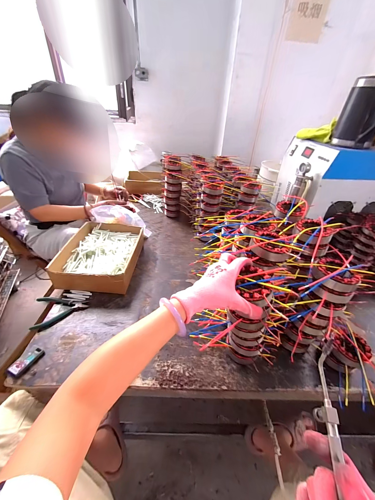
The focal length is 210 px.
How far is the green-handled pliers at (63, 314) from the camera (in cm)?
63.2
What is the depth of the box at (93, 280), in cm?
79.6
